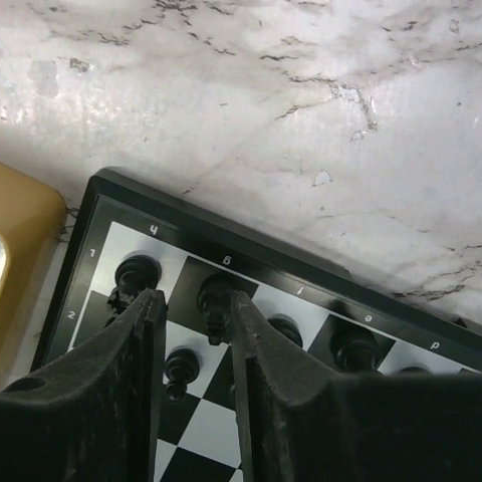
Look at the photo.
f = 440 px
Quick one: fingertip distance to the black pawn at <182, 362>? No need to be exact.
approximately 5 centimeters
